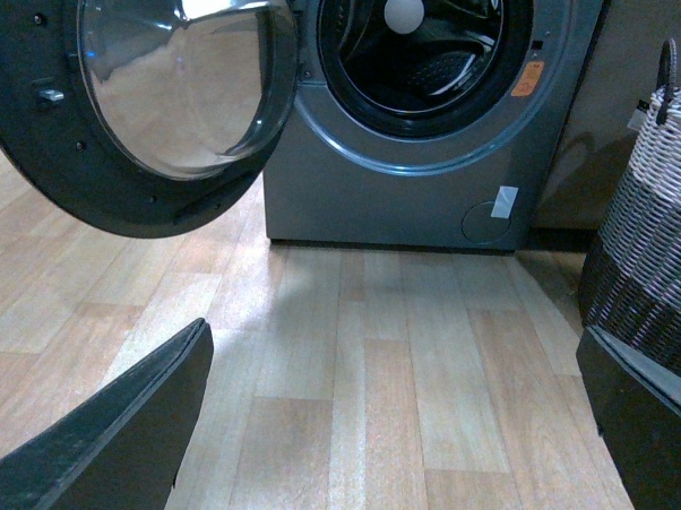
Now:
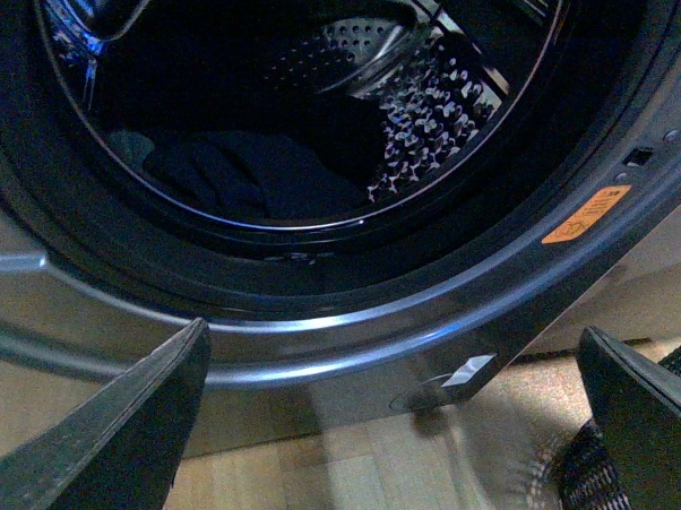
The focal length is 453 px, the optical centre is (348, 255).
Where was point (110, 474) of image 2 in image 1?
on the gripper
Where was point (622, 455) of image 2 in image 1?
on the gripper
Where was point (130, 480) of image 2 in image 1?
on the gripper
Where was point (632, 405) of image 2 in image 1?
on the gripper
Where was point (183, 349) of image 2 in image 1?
on the gripper
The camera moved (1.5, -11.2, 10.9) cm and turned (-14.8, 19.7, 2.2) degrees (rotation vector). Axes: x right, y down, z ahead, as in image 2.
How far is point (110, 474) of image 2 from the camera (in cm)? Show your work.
Same point in image 1: it moves with the camera, so can't triangulate
Depth by eye ≈ 6.5 cm
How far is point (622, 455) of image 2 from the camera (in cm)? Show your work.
Same point in image 1: it moves with the camera, so can't triangulate
Depth by eye ≈ 8.5 cm
